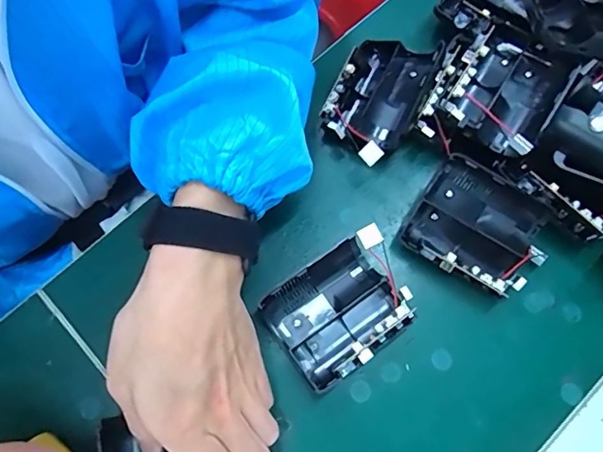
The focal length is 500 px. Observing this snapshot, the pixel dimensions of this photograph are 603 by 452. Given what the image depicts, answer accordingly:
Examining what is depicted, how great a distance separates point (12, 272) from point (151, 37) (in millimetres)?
232

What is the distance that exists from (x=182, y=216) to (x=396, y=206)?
15.9 cm

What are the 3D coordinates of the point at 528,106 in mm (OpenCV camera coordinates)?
(154, -81, 335)

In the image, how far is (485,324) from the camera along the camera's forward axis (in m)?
0.330

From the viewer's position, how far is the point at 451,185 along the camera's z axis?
33.1cm

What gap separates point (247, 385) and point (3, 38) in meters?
0.207

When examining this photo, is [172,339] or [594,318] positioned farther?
[594,318]

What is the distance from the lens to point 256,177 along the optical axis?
26.4 centimetres

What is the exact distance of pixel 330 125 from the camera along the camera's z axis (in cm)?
34.5

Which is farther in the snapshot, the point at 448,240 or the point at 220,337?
the point at 448,240

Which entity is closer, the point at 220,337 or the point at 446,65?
the point at 220,337

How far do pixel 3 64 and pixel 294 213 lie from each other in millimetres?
195

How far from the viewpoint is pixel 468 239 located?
327mm

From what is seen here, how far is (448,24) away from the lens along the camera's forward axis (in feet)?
1.188

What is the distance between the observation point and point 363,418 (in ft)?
1.044

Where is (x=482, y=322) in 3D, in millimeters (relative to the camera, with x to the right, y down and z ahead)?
(120, 64, 330)

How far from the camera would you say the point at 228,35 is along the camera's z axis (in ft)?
0.954

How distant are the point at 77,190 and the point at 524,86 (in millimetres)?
312

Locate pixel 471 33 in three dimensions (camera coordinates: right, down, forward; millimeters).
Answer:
(123, -138, 354)

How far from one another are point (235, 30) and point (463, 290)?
0.223 m

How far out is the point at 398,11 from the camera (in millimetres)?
390
